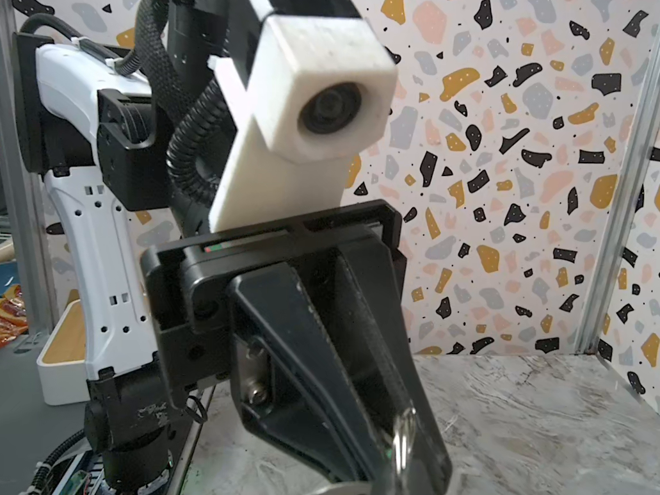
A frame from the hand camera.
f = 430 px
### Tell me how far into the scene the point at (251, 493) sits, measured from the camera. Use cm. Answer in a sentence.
I'd say 52.5 centimeters.

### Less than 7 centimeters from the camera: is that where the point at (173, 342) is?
No.

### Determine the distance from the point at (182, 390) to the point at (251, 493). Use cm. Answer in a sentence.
The distance is about 41.5 centimeters.

